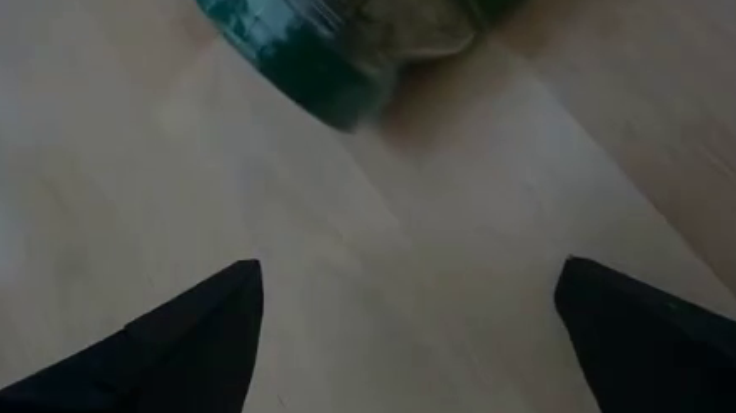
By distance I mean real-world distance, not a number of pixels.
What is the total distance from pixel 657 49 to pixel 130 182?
12.8 cm

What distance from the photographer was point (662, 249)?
9.8 centimetres

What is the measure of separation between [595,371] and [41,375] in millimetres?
84

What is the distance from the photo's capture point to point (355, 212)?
0.397 ft

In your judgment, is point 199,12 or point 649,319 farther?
point 199,12

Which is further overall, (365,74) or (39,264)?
(39,264)

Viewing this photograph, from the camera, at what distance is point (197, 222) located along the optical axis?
138 mm

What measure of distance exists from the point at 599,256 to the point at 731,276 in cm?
2.1

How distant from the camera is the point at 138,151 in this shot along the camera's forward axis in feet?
0.477

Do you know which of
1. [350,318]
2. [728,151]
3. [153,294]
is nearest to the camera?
[728,151]

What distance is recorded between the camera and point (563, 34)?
10.4 cm

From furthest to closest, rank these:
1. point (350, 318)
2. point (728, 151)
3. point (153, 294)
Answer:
1. point (153, 294)
2. point (350, 318)
3. point (728, 151)

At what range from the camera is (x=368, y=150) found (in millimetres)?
120

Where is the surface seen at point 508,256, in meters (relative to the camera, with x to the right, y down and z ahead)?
(0.028, 0.010, 0.108)

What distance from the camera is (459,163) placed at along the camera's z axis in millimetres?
112

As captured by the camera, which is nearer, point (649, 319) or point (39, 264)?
point (649, 319)

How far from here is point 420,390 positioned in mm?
115

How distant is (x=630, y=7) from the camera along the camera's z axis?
0.100 metres

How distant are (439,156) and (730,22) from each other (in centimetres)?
5.7

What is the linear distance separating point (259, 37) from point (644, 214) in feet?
0.250

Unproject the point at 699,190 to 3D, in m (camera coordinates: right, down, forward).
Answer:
(0.058, -0.003, 0.096)

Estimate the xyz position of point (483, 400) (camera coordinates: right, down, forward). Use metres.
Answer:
(0.023, 0.039, 0.110)

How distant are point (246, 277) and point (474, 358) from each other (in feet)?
0.161
